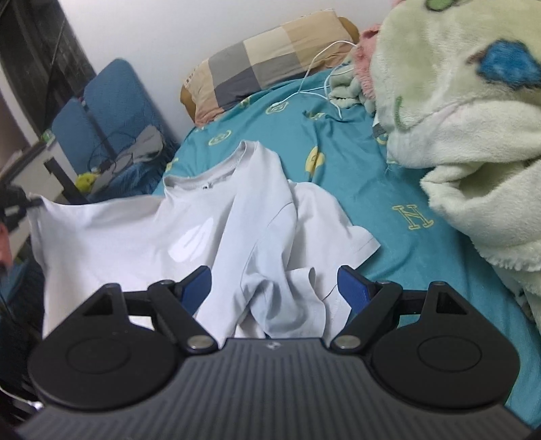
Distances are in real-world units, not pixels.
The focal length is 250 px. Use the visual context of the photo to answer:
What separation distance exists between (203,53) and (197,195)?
2.989 ft

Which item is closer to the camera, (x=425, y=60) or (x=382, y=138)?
(x=425, y=60)

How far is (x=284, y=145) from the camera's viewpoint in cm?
50.0

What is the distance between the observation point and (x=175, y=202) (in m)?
0.49

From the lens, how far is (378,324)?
6.4cm

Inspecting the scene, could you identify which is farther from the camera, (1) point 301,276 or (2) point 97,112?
(2) point 97,112

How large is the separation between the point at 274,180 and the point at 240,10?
1.01m

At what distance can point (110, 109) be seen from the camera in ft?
3.58

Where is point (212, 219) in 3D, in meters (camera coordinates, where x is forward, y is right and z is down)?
(0.362, -0.091, 0.013)

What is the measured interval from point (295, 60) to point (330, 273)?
84.0cm

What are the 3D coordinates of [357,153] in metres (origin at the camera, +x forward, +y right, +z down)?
(0.406, 0.140, -0.097)

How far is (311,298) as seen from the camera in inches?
8.53

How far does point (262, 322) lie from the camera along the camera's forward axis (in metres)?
0.21

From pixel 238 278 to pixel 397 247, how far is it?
0.17 meters

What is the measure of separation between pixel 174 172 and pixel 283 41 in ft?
2.12

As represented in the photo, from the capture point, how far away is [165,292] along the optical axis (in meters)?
0.08

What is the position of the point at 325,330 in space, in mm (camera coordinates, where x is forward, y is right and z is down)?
(202, 45, 106)

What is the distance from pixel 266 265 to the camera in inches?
9.82

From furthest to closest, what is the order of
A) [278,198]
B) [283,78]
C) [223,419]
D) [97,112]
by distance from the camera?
[97,112] > [283,78] > [278,198] > [223,419]

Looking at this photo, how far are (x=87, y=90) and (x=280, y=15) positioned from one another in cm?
112.2

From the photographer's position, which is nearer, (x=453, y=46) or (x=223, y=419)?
(x=223, y=419)

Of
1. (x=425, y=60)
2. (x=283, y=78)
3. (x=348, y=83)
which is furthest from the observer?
(x=283, y=78)

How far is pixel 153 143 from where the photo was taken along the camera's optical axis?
1.05m
